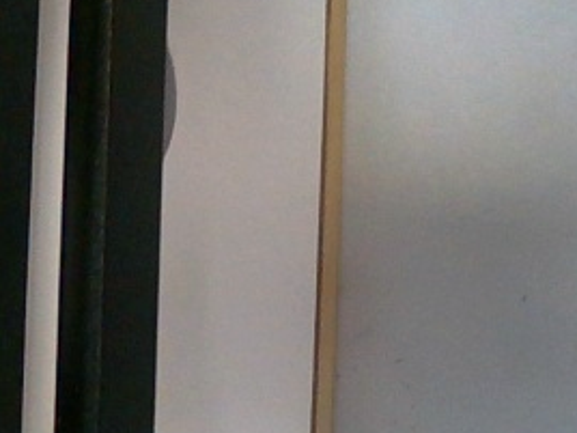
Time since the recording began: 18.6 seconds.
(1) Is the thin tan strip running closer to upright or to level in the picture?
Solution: closer to upright
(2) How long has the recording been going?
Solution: 18.6 seconds
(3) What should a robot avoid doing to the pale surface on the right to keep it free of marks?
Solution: scraping or scratching it
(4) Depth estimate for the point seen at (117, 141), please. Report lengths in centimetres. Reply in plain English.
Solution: In camera coordinates, the point seen at (117, 141) has a depth of 9.9 cm.
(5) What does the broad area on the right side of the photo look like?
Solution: a plain, pale grey surface
